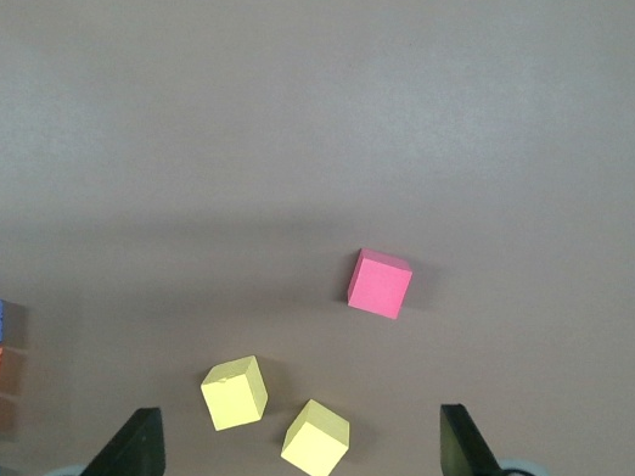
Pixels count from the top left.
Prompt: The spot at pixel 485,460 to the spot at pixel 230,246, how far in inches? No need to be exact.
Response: 20

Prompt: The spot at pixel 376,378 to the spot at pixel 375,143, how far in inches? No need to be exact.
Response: 12

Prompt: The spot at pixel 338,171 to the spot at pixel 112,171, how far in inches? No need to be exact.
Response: 11

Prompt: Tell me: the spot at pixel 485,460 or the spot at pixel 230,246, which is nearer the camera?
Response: spot at pixel 485,460

